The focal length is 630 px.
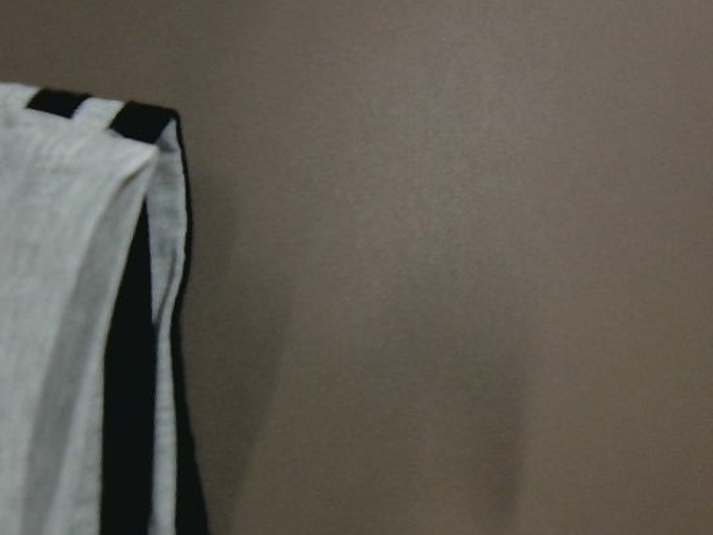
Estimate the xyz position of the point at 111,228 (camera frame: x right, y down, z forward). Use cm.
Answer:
(-5.5, -0.9, 14.2)

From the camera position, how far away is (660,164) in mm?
226

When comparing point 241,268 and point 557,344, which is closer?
point 241,268

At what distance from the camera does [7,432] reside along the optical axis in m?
0.136

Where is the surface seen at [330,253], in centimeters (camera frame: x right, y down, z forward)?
(-0.8, -0.4, 18.6)

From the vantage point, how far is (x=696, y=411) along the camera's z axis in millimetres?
209

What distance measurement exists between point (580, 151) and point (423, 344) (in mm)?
92

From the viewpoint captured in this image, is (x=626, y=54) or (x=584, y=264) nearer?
(x=584, y=264)

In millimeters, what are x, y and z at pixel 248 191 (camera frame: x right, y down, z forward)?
(-31, -22, 183)

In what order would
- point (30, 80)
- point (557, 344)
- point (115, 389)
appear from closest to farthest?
point (115, 389) < point (30, 80) < point (557, 344)

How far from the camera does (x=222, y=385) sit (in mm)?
169

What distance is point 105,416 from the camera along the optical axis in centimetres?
14.5

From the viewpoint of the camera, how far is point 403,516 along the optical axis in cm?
17.6

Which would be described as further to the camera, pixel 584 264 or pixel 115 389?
pixel 584 264

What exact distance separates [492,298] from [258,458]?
0.282 feet

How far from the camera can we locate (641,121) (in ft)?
0.748

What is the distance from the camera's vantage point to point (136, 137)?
0.157 m

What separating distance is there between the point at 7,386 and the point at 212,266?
58 millimetres

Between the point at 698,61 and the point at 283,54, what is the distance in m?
0.163

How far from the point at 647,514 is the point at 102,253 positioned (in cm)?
17.8

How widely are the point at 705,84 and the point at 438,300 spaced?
14.5 centimetres

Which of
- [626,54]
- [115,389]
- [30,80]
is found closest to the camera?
[115,389]

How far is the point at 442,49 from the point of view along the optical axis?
8.34 inches
